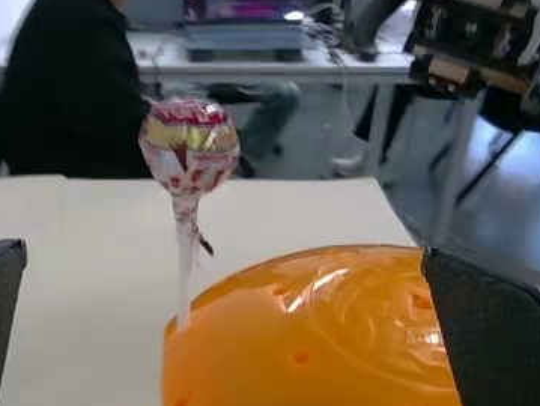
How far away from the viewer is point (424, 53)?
32.4 cm

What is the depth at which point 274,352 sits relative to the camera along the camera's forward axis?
0.520ft

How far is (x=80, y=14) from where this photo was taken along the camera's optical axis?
2.950 feet

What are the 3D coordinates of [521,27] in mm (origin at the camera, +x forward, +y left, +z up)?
(305, -119, 84)

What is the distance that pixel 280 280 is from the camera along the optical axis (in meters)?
0.187

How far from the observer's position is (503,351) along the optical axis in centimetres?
8.2

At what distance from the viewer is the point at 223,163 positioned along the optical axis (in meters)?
0.150

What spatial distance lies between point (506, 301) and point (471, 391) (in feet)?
0.055

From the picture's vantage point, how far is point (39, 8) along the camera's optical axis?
0.911 m

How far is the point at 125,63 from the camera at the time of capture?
93.6 centimetres

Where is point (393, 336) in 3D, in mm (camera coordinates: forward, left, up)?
(152, -30, -33)

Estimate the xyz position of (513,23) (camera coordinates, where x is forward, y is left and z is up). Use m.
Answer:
(0.304, -0.115, 0.086)

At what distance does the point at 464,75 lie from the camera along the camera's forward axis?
1.051 ft
